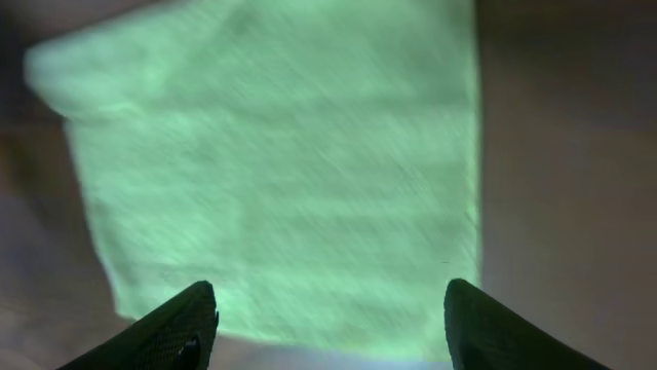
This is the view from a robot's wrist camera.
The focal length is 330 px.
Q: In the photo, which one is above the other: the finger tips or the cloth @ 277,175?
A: The cloth @ 277,175 appears above the finger tips in the photo.
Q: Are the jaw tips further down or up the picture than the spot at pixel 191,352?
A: The jaw tips are further up in the picture.
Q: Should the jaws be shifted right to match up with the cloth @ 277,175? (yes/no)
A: No
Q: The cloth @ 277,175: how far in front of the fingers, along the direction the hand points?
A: About 0.132 m, forward only.
